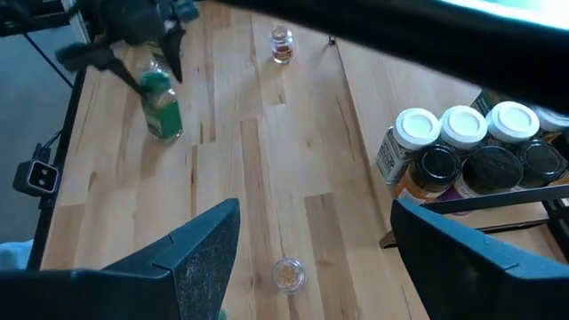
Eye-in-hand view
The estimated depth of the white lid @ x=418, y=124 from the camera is 30 cm.
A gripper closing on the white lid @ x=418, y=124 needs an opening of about 4 cm.
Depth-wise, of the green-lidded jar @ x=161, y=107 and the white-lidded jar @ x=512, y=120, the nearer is the white-lidded jar.
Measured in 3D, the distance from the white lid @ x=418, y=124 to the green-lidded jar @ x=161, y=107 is 35 cm.
